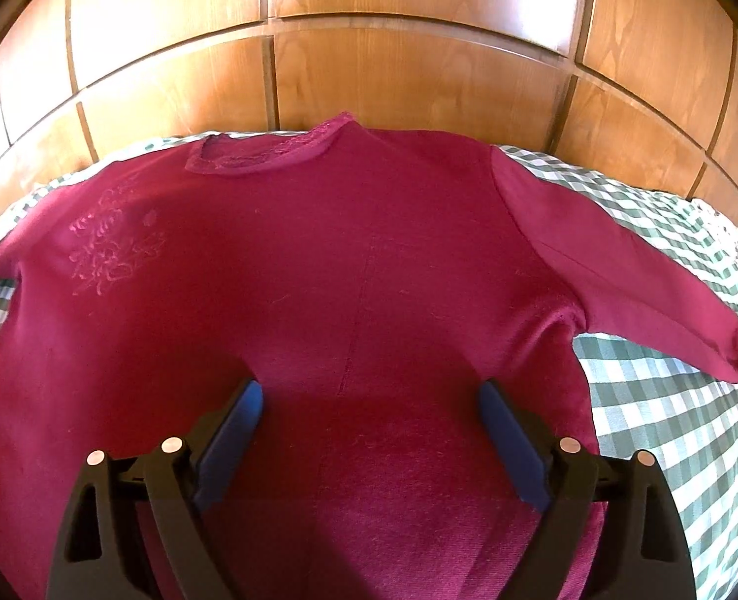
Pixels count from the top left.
the spot at <470, 473> distance from lens: 8 cm
the spot at <315, 420> camera distance: 9 cm
camera-to-spot at <429, 329> distance: 11 cm
spatial distance the spot at <315, 420> to the spot at <470, 473>: 5 cm
the spot at <576, 303> range from camera: 13 cm
lens-to-spot at <585, 121> distance: 29 cm
